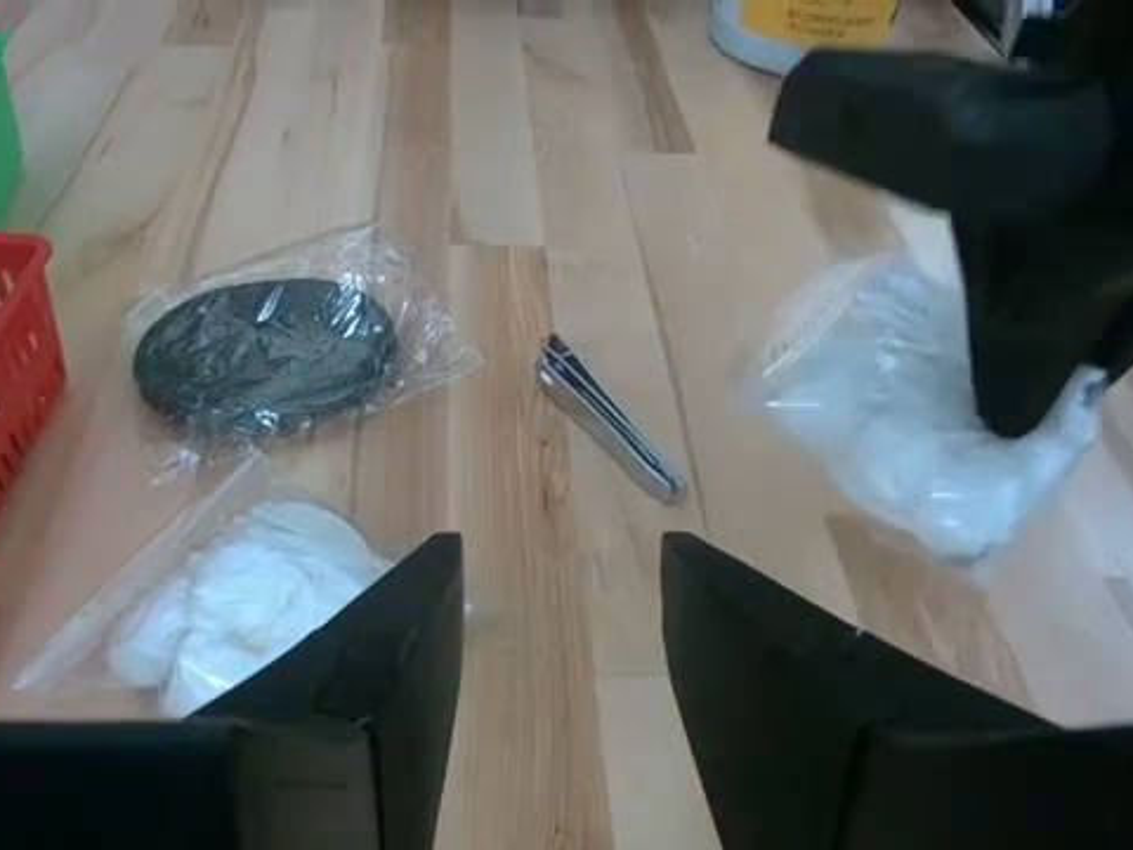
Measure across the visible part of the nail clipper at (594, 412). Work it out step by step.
Real span ≈ 7.5 cm
Opposite edges: (541, 351), (671, 501)
Apparent span = sqrt((671 - 541)^2 + (501 - 351)^2) = 198 px
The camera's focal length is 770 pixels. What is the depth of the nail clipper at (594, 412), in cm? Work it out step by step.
Distance from the camera = focal length * real span / apparent span = 770 * 7.5 / 198 = 29.2 cm
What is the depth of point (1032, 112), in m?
0.126
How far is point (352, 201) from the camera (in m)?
0.368
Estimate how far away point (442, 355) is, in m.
0.306
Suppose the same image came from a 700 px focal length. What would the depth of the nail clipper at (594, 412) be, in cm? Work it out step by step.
Distance from the camera = focal length * real span / apparent span = 700 * 7.5 / 198 = 26.5 cm
